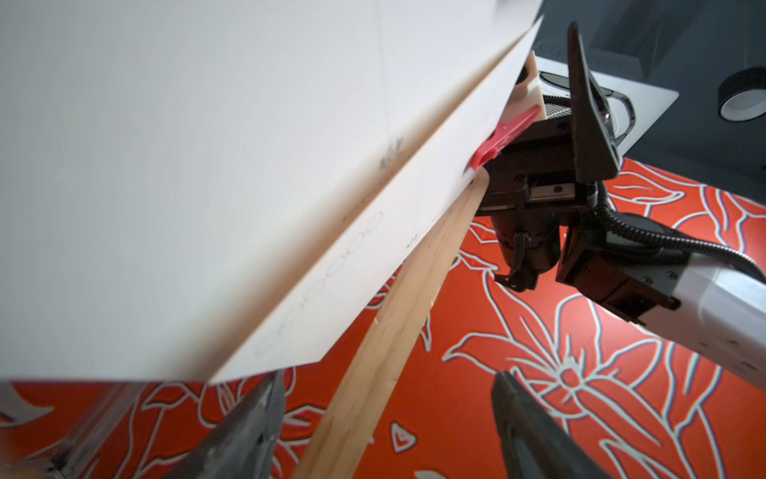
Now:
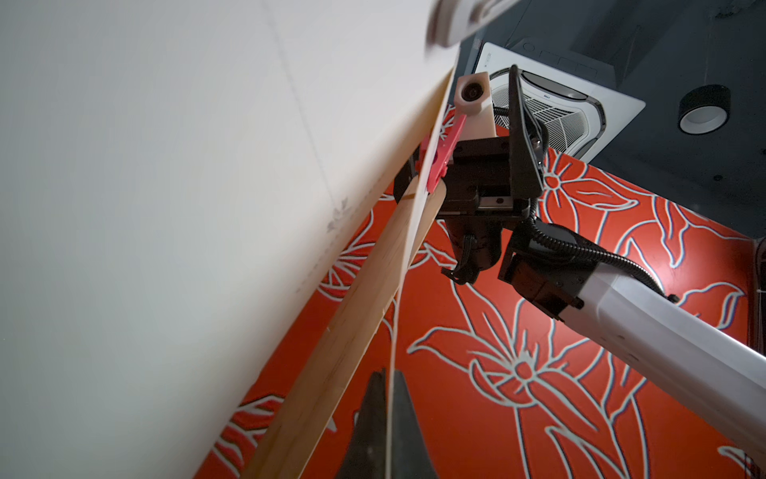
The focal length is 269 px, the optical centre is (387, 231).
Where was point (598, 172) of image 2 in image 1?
[636, 164]
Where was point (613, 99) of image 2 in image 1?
[642, 92]
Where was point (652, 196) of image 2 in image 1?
[700, 187]
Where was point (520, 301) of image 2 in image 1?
[559, 304]
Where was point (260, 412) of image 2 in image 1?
[297, 422]
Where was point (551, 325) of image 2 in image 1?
[597, 329]
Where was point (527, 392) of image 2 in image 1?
[575, 402]
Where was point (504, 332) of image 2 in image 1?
[545, 337]
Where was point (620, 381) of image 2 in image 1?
[683, 389]
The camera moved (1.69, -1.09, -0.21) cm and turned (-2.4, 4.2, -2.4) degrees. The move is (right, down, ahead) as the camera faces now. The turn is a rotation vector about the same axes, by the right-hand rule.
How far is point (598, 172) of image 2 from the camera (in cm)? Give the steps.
Match in image 1: (636, 164)
Lens distortion: small
Corrected for the turn = (636, 164) rotated by (2.4, -4.2, 2.4) degrees = (606, 166)
Parallax in x = 606 - 598 = 8 px, too small to triangulate
Estimated depth: about 62.7 cm
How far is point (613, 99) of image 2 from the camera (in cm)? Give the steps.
Match in image 1: (642, 92)
Lens distortion: small, but non-square pixels can throw off triangulation
Estimated depth: about 146.2 cm
